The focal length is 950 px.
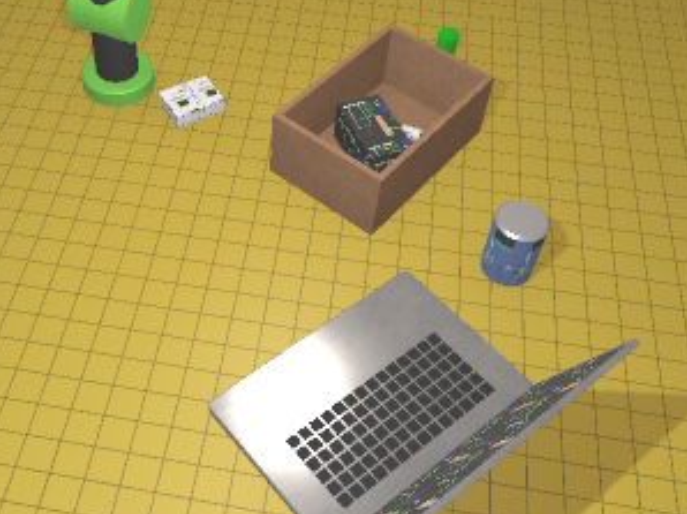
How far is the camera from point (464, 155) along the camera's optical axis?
155.8 cm

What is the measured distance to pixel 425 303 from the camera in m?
1.353

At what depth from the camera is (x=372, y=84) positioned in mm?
1615

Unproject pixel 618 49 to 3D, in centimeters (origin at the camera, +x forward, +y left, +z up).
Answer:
(176.1, -49.4, 37.6)

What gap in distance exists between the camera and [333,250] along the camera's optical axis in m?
1.411

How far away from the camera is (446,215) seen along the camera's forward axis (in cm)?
147.4

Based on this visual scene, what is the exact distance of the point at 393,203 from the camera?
56.57 inches

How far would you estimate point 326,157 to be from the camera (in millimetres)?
1387

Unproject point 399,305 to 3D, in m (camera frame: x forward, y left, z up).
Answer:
(1.346, -0.077, -0.066)

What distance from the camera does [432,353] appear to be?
4.270 feet

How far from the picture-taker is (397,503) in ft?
3.627

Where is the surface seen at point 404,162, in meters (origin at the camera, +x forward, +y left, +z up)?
(1.378, -0.087, 0.136)
